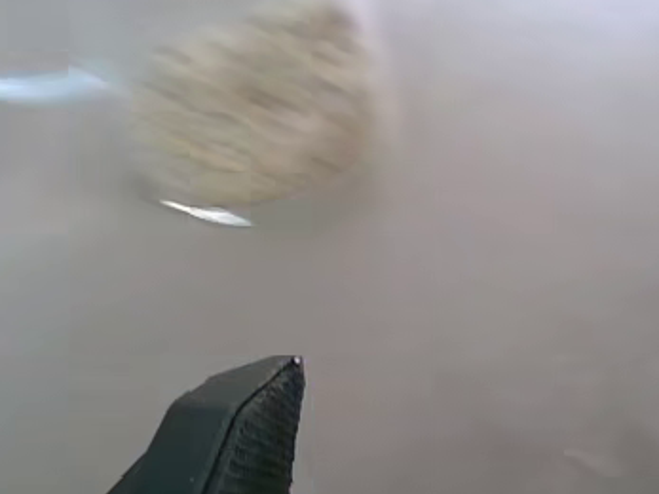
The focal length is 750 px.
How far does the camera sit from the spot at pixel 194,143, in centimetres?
17.9 cm or so.
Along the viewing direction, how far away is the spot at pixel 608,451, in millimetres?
About 104 mm from the camera.
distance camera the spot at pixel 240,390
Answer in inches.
I'd estimate 3.3 in.
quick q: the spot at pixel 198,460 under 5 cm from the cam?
no
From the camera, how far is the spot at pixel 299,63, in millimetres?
Around 176 mm.
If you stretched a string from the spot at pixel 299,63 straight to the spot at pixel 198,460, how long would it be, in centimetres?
Best guess: 12.3 cm.
